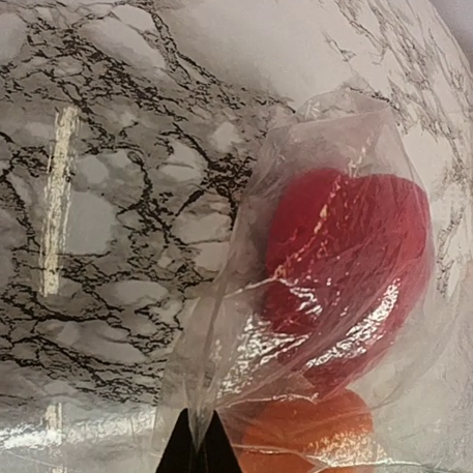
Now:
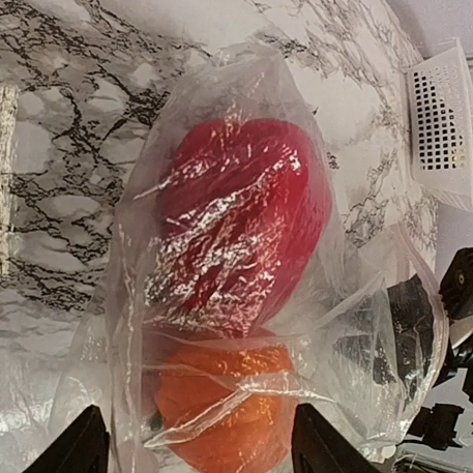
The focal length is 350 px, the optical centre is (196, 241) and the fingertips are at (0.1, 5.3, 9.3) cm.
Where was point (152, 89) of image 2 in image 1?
[234, 154]
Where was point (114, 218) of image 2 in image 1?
[183, 306]
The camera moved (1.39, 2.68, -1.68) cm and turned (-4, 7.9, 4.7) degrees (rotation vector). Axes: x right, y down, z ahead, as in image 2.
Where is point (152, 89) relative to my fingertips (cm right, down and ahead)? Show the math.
Same point in image 1: (234, 154)
Lens distortion: too large to triangulate
Estimated depth ≈ 15.8 cm
Right of the camera ≈ -2.1 cm
Down from the camera ≈ -7.4 cm
From the fingertips = (right, down, depth) − fingertips = (-2.1, -7.4, 15.8) − (0.1, 5.3, 9.3) = (-2.2, -12.7, 6.5) cm
Between the fingers? no
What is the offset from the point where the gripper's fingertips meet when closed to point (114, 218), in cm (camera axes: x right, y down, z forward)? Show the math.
Same point in image 1: (183, 306)
Lens distortion: small
Corrected for the turn = (183, 306) rotated by (4, -7.9, -4.7) degrees = (139, 285)
Disparity in y = 285 − 218 = 67 px
Pixels from centre = 285 − 241 = 44 px
Depth = (focal length × move down − pixels from centre × move ahead) ÷ disparity = (350 × 2.68 − 44 × (-1.68)) ÷ 67 = (938 − (-73.92)) ÷ 67 = 1011.92 ÷ 67 = 15.1 cm
Right of the camera = (x − centre x) × depth ÷ focal length = (114 − 196) × 15.1 ÷ 350 = -3.5 cm
Down from the camera = (y − centre y) × depth ÷ focal length = (218 − 241) × 15.1 ÷ 350 = -1.0 cm
From the fingertips = (right, down, depth) − fingertips = (-3.5, -1.0, 15.1) − (0.1, 5.3, 9.3) = (-3.6, -6.3, 5.8) cm
Between the fingers? no
